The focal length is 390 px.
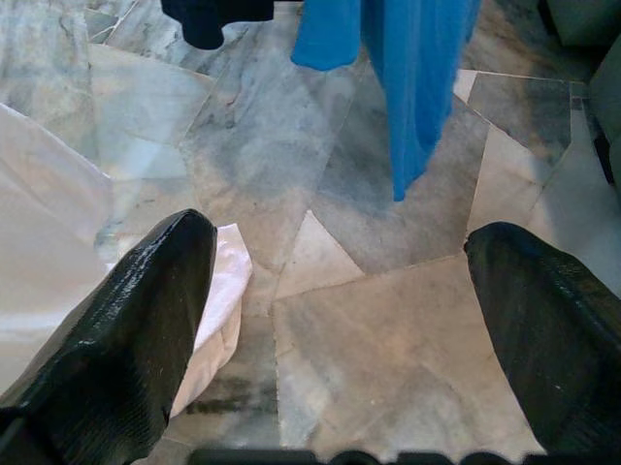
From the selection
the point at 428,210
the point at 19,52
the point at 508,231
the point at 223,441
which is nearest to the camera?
the point at 508,231

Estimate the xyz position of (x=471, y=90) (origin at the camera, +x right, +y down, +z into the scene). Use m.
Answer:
(0.369, -0.318, 0.904)

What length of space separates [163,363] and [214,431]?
25.36 inches

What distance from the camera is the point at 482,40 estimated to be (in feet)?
3.162

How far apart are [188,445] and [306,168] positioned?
0.543 meters

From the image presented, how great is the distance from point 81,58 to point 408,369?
999mm

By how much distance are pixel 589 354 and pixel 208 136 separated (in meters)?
0.861

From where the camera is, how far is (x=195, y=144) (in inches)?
33.09

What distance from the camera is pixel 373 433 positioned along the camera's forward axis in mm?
632

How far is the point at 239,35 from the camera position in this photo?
37.96 inches

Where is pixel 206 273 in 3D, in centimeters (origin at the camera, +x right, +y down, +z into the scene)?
(-2.6, 1.1, 9.6)

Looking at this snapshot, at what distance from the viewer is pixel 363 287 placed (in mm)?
724

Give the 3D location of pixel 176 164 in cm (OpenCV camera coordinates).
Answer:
(-28.4, -13.4, 82.1)

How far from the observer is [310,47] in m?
0.458

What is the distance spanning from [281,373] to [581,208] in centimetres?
68.1

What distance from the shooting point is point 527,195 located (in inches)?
31.72

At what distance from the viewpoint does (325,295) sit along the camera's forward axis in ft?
2.350

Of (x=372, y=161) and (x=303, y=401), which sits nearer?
(x=303, y=401)

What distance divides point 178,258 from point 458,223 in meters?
0.769

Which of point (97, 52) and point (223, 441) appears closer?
point (223, 441)

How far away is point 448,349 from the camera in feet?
2.254

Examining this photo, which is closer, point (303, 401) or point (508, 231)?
point (508, 231)

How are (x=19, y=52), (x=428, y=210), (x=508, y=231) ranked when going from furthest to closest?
(x=19, y=52)
(x=428, y=210)
(x=508, y=231)
